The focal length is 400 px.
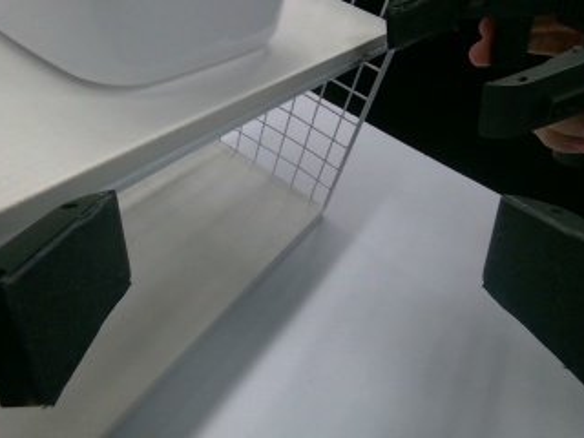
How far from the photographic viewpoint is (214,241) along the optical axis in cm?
34.5

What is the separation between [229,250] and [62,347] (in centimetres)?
27.6

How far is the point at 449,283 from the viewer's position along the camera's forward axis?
40.6cm

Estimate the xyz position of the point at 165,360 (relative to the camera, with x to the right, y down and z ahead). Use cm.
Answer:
(-8.6, 9.5, 26.4)

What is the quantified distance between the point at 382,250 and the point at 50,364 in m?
0.376

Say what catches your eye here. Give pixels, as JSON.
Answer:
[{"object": "tub", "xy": [130, 35]}]

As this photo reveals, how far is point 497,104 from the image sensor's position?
14.5 centimetres

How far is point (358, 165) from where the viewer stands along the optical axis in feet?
1.693

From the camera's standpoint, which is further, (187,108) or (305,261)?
(305,261)

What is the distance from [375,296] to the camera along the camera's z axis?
1.212 ft

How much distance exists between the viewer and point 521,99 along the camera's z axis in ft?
0.460

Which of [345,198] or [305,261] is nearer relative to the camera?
[305,261]

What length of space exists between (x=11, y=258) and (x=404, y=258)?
15.33 inches

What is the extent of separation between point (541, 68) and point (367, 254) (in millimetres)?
279

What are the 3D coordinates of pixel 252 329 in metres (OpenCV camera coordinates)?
(-0.031, 0.088, 0.313)

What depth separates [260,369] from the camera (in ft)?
0.958

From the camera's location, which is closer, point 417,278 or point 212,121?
point 212,121

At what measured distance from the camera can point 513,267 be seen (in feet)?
0.280
